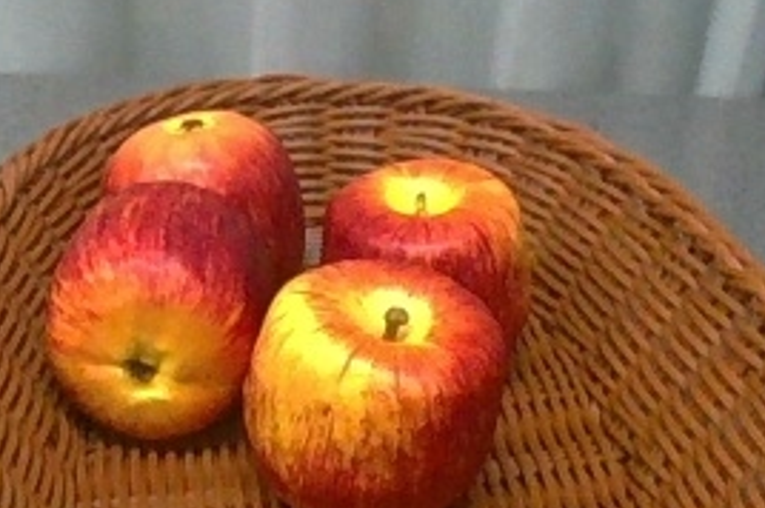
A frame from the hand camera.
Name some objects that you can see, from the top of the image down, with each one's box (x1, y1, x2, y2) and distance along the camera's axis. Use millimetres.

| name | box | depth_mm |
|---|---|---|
| red apple | [106, 108, 305, 280] | 373 |
| red apple | [320, 157, 531, 345] | 344 |
| red apple | [46, 183, 277, 440] | 311 |

